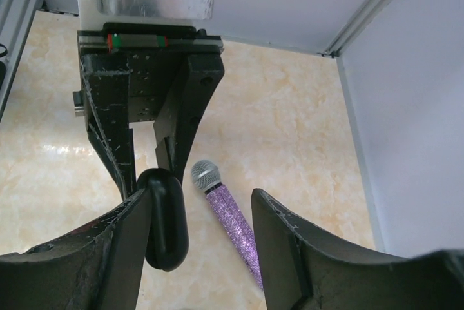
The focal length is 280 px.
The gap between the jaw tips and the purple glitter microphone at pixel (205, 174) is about 12.6 inches.
